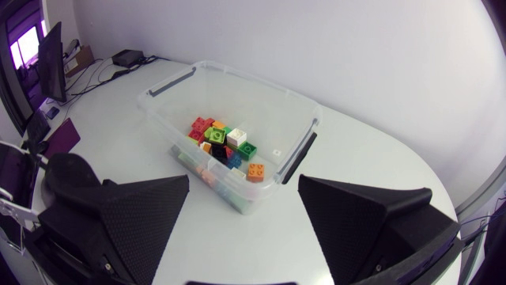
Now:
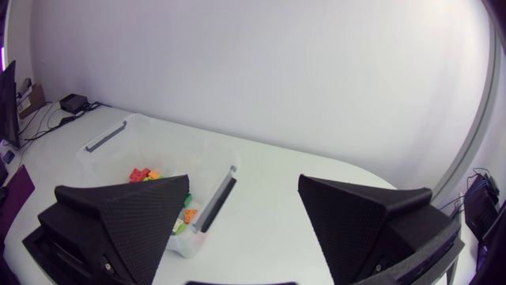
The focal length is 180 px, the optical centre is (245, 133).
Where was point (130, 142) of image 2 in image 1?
[197, 90]
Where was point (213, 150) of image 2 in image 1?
[293, 102]
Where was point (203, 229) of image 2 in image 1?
[284, 181]
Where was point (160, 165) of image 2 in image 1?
[226, 116]
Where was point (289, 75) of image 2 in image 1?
[363, 43]
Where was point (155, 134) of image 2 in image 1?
[227, 82]
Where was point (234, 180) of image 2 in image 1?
[315, 135]
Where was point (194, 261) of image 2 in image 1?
[250, 219]
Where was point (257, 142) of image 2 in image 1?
[323, 107]
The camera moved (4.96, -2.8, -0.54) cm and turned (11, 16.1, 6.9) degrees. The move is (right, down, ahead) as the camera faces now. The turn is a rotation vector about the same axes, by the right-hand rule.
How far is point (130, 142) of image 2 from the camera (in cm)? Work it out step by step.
Same point in image 1: (197, 90)
Lens distortion: too large to triangulate
Depth ≈ 36.2 cm
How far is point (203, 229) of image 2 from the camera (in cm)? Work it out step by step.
Same point in image 1: (284, 181)
Lens distortion: too large to triangulate
Depth ≈ 19.3 cm
